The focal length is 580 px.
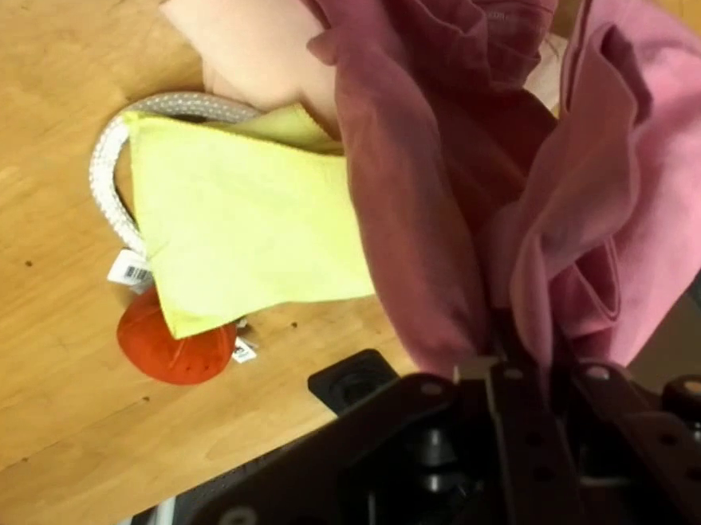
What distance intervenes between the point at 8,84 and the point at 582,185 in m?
0.338

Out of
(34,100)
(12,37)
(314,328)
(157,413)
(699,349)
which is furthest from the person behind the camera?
(699,349)

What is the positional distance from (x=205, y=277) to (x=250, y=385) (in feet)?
0.613

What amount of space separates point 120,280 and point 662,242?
1.308 ft

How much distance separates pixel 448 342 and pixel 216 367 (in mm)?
316

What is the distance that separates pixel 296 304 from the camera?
503 millimetres

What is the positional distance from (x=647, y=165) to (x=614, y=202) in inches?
0.74

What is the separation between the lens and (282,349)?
0.533 m

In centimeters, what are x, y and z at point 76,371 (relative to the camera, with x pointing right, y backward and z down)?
(-22.4, -51.2, 9.1)

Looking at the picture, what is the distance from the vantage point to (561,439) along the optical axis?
9.5cm

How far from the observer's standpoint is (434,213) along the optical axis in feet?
0.538

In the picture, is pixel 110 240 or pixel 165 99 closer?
pixel 165 99

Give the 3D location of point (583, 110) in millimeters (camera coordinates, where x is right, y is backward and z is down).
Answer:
(61, -149, -40)

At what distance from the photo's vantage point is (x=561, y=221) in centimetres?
13.8

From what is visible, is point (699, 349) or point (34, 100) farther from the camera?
point (699, 349)

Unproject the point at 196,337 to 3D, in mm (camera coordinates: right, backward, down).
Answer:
(-106, -422, 52)

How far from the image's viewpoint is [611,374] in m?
0.121

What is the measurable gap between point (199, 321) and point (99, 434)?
0.235 metres

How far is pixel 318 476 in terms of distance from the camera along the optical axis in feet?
0.312

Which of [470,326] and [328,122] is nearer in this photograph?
[470,326]

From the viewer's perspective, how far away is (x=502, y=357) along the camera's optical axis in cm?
13.6

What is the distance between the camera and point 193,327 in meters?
0.412

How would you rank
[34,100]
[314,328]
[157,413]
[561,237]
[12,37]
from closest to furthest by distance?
[561,237]
[12,37]
[34,100]
[314,328]
[157,413]
